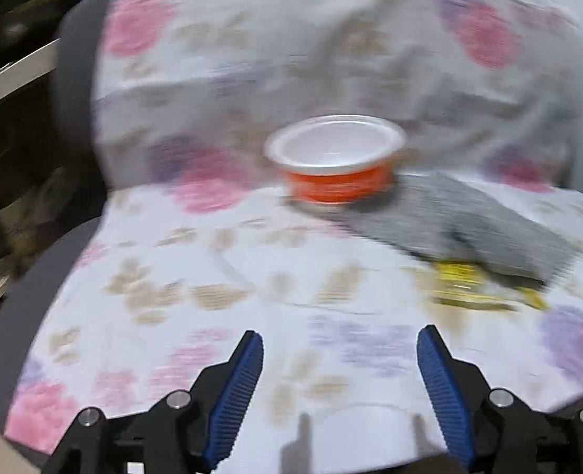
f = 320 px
Determine the distance from the grey cloth at (467, 229) to the yellow wrapper at (482, 285). I need it in centimeters.
Answer:
5.5 cm.
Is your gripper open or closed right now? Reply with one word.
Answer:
Open
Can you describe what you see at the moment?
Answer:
Beyond my two dark gripper fingers, an orange container with a white rim, a crumpled grey cloth and a small yellow item lie on white fabric printed with pink and purple flowers.
Based on this photo, what's the distance between the surface at (166, 250) and the floral cloth at (246, 271) (centimeters)?
Answer:
11.3 cm.
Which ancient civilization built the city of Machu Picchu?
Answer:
Machu Picchu was built by the Inca in the 15th century.
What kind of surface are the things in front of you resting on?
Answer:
A white, flower-patterned fabric surface
In this picture, how far from the camera is the surface at (508, 51) (centimeters)?
Answer:
34.8 cm.
What's the depth to the grey cloth at (467, 229) (centimeters)?
Answer:
26.9 cm.
